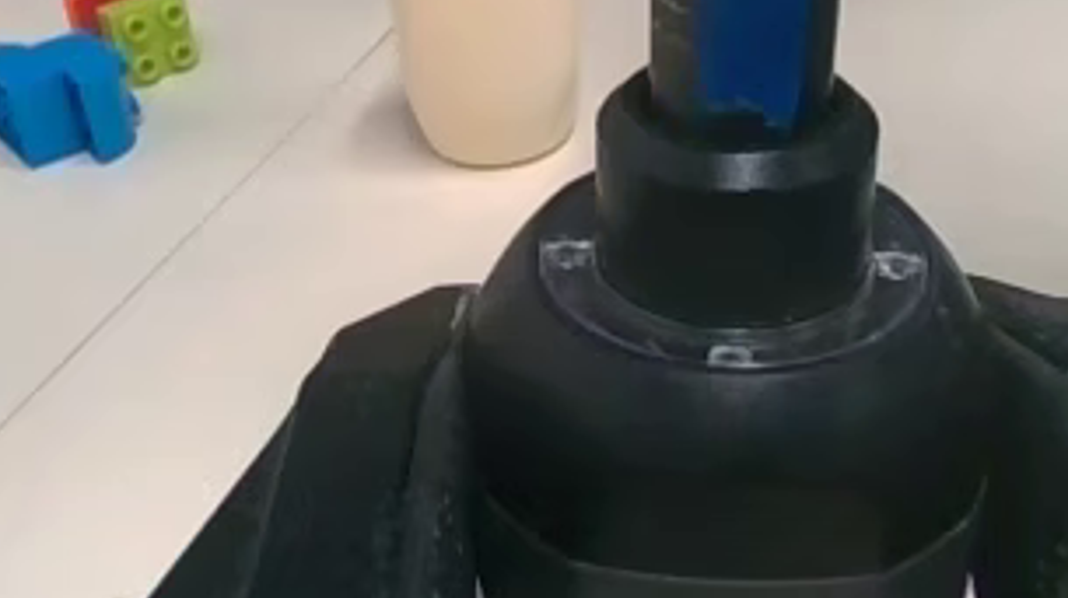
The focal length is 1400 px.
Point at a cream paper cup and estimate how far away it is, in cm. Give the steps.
Pixel: (477, 12)
Endpoints: (394, 18), (575, 2)
Apparent span = √((575 - 394)² + (18 - 2)²) = 182 px
True span ≈ 6.4 cm
Depth = focal length × true span / apparent span = 1400 × 6.4 / 182 = 49.2 cm
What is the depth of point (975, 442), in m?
0.078
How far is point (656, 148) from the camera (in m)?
0.073
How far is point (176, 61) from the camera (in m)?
0.620
